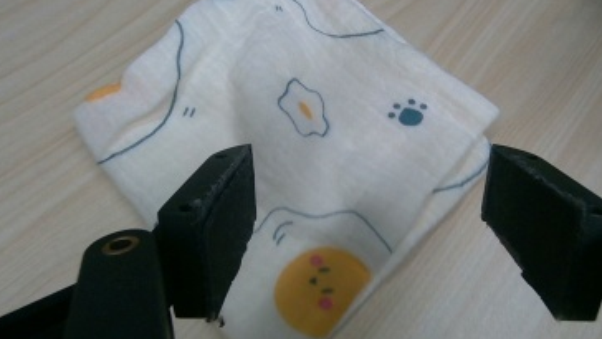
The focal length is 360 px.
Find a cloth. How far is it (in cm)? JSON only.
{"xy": [277, 70], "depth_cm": 16.6}
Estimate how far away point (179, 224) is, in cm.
6.6
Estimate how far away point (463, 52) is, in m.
0.204
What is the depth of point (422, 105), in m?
0.169
